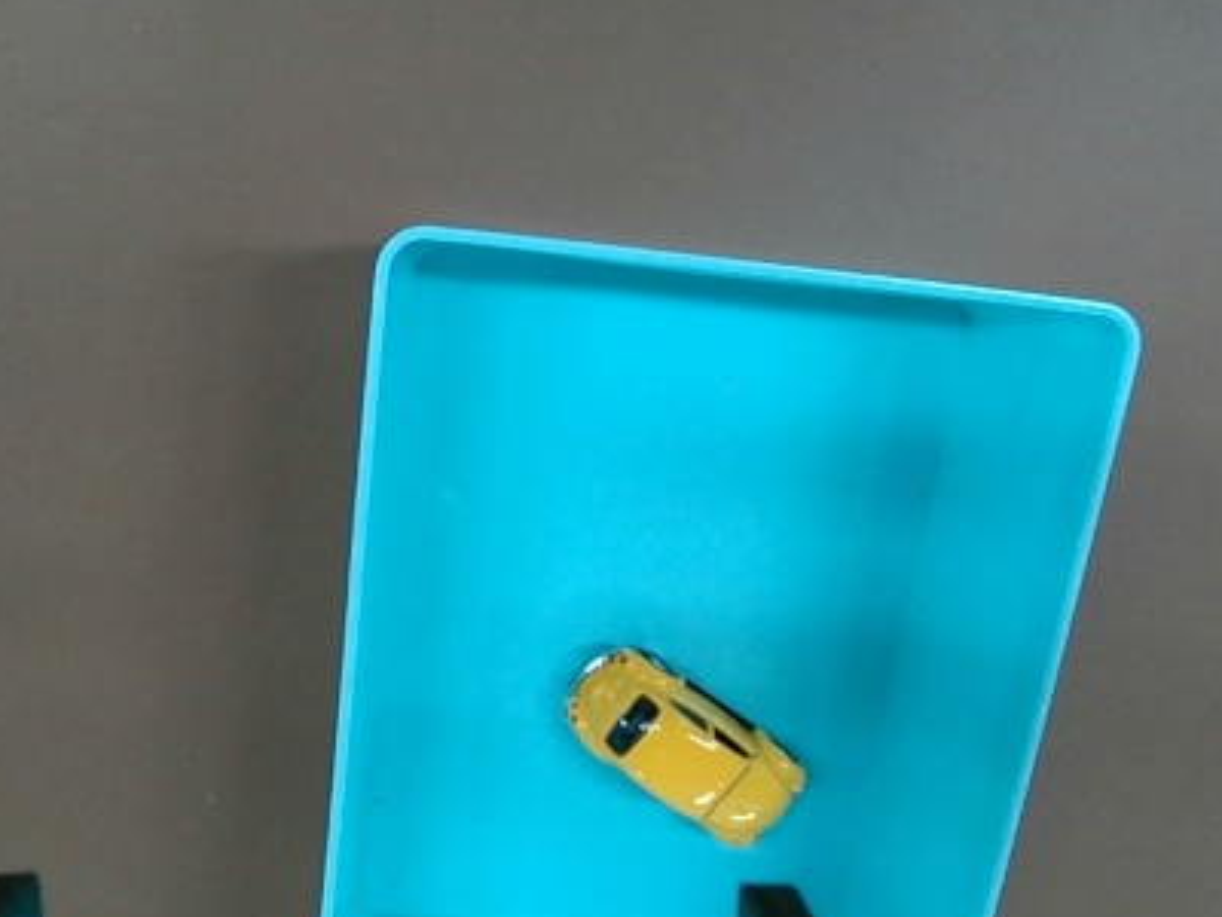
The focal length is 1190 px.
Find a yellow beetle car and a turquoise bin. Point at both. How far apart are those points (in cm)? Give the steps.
Yellow beetle car: at (682, 750), depth ~ 47.9 cm
Turquoise bin: at (716, 441), depth ~ 48.2 cm
Gap across the image ~ 12.6 cm
Depth gap = 48.2 - 47.9 = 0.3 cm
Total distance = sqrt(gap across the image**2 + depth gap**2) = sqrt(12.6**2 + 0.3**2) = 12.6 cm
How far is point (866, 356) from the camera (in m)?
0.475
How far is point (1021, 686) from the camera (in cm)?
41.8
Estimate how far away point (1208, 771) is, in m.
0.526
